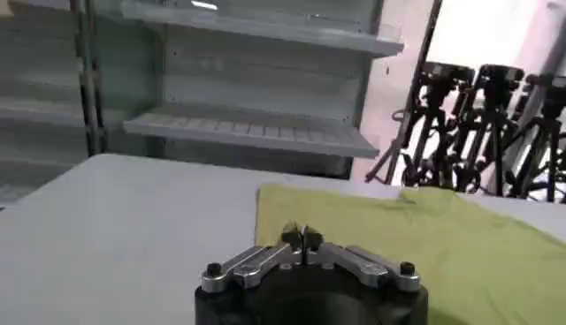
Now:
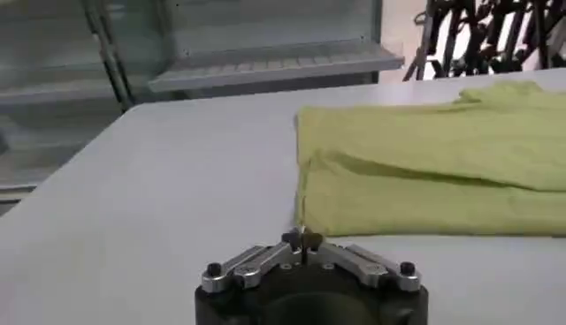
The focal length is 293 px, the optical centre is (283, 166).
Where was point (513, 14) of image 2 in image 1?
[475, 132]
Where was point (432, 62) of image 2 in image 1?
[405, 155]
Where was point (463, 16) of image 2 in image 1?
[434, 124]
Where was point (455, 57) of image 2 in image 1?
[424, 157]
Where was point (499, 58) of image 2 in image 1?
[461, 165]
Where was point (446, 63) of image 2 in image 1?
[416, 159]
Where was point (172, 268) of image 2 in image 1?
out of view
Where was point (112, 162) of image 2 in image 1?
[44, 227]
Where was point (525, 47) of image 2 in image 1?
[484, 159]
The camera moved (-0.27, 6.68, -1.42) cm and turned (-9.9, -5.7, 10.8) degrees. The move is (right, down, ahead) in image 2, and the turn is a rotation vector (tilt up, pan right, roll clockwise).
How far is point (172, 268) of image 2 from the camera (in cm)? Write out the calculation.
Match in image 1: out of view, so can't triangulate
Depth by eye ≈ 24.5 cm
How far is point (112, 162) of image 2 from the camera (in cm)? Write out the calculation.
Match in image 1: (44, 227)
Lens distortion: small
Corrected for the turn = (44, 227) rotated by (9.9, 5.7, -10.8) degrees = (104, 210)
Parallax in y = 210 - 162 = 48 px
Pixels from centre = 210 - 166 = 44 px
Depth = (focal length · move down - pixels from centre · move ahead) / parallax = (293 · 6.68 - 44 · (-1.42)) / 48 = (1957.24 - (-62.48)) / 48 = 2019.72 / 48 = 42.1 cm
